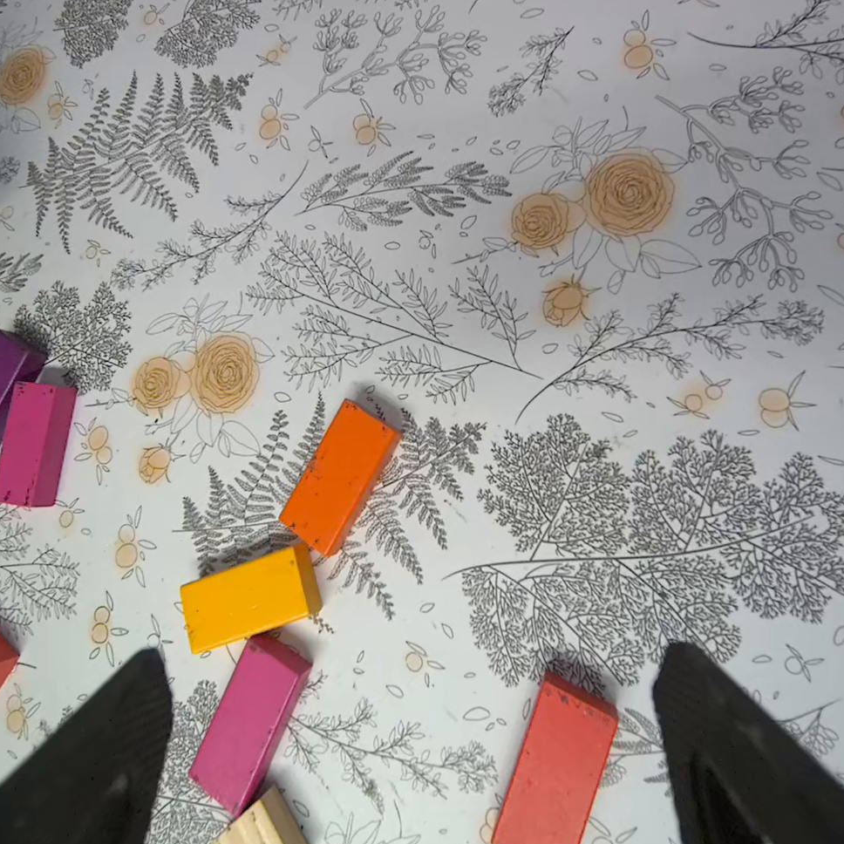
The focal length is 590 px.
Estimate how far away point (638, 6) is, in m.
0.289
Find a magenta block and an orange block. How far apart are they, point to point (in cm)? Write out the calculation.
Magenta block: at (270, 677), depth ≈ 25.5 cm
Orange block: at (357, 444), depth ≈ 26.6 cm
Gap across the image ≈ 10.0 cm
Depth gap = 26.6 − 25.5 = 1.1 cm
Total distance = √(gap across the image² + depth gap²) = √(10.0² + 1.1²) = 10.1 cm
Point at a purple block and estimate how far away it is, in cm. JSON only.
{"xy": [9, 364], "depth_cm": 32.5}
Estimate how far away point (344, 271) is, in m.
0.301
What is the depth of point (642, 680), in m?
0.232
